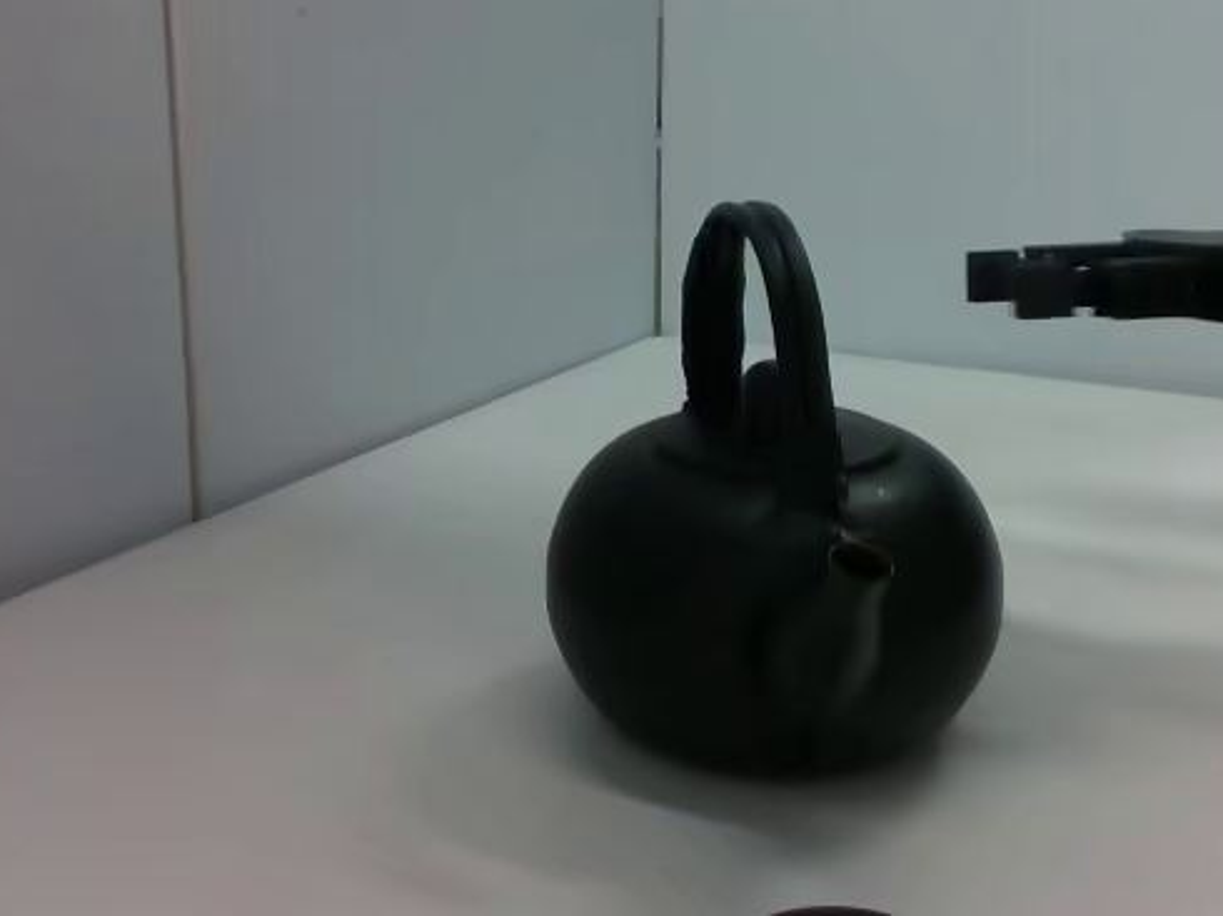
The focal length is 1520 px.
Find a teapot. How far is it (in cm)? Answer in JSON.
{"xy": [774, 592], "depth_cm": 37.7}
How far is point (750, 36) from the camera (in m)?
0.915
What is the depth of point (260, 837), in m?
0.395
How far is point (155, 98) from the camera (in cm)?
58.4
